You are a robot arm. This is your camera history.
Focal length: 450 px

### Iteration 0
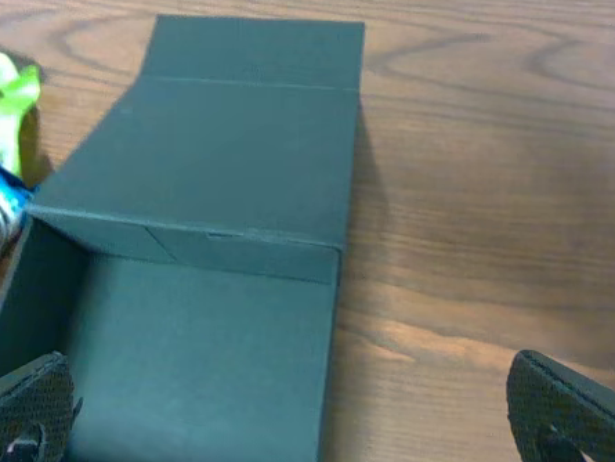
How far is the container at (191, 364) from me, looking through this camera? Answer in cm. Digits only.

31.1

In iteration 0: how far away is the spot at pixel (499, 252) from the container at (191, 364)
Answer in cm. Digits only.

23.5


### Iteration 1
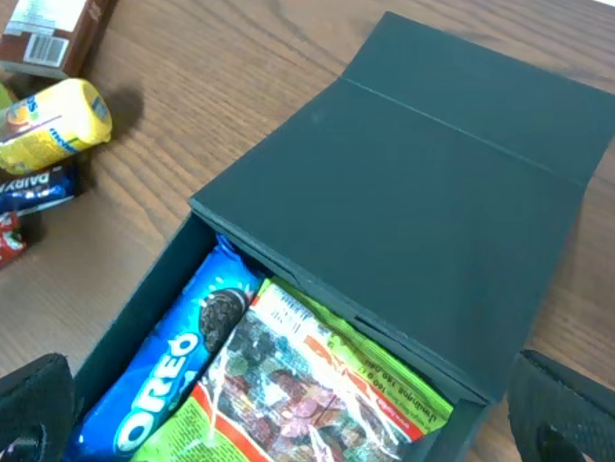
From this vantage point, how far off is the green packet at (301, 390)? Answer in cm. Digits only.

28.5


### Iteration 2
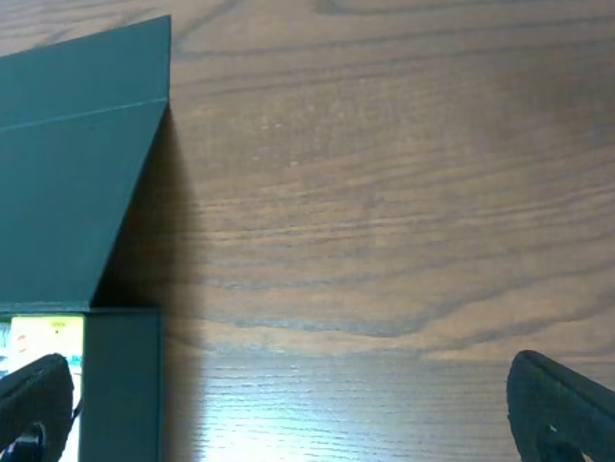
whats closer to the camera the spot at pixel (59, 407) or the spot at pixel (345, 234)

spot at pixel (59, 407)

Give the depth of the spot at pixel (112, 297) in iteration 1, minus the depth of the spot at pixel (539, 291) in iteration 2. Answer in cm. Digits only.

7.8

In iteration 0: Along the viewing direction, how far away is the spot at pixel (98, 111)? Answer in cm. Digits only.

39.0

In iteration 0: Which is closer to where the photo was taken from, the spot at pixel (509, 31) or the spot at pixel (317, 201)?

spot at pixel (317, 201)

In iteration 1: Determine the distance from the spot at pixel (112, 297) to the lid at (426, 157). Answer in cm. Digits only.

26.3

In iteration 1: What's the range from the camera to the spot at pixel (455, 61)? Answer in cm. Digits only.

36.5

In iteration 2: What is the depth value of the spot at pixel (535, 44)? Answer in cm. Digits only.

29.2

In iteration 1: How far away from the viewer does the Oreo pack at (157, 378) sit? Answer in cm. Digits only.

28.1

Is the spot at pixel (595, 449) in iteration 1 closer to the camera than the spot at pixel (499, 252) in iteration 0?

Yes.

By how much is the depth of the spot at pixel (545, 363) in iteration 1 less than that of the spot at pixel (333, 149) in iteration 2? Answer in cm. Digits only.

22.9

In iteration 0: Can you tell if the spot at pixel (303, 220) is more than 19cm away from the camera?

Yes.

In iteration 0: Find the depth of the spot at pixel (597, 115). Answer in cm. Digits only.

36.9

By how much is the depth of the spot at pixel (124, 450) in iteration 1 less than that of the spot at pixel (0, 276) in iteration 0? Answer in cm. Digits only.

6.1

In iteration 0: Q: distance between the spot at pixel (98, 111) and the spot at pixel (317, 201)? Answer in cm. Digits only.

23.9

